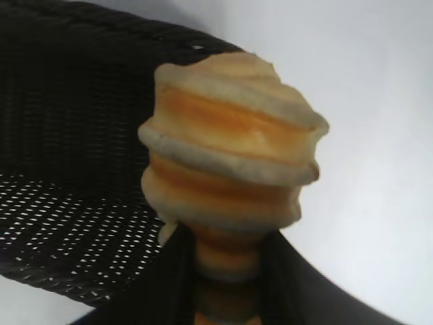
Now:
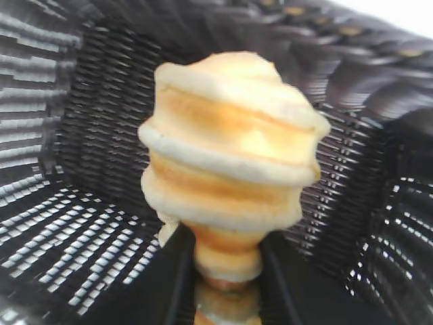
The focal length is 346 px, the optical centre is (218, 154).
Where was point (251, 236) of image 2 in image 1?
moved
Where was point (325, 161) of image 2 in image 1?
hidden
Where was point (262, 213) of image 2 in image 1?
moved
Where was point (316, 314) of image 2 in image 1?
on the gripper
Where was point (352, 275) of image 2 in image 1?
hidden
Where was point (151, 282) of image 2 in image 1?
on the gripper
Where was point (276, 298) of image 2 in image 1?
on the gripper
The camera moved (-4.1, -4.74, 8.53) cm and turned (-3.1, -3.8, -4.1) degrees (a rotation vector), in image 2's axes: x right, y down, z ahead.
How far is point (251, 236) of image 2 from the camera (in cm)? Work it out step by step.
Same point in image 1: it moved, so can't triangulate
Depth: about 8.9 cm
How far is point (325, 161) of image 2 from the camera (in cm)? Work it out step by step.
Same point in image 1: hidden, so can't triangulate
Depth: about 22.5 cm
